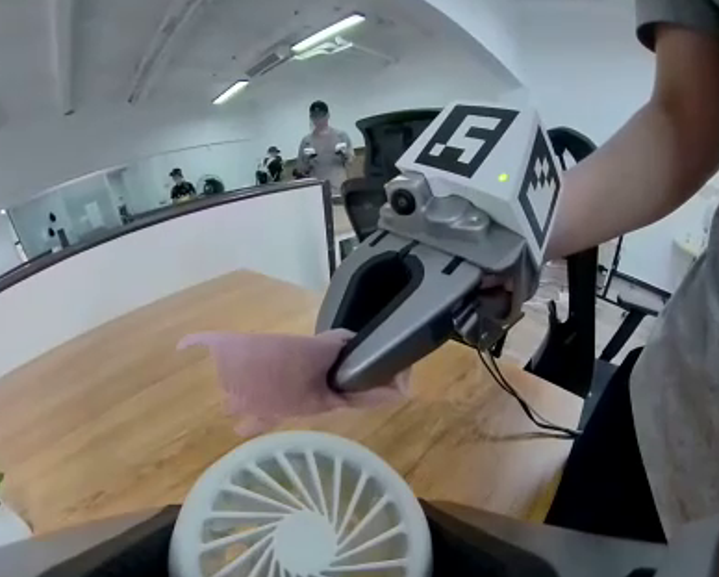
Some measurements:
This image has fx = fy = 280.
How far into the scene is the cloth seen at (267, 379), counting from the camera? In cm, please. Roughly 12.4 cm
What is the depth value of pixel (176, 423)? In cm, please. Roughly 30.2 cm
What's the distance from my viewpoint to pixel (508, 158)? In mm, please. Roughly 146 mm
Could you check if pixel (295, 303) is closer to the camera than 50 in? Yes
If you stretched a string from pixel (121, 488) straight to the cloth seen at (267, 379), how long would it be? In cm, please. Roughly 30.2 cm
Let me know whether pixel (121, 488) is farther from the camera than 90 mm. Yes
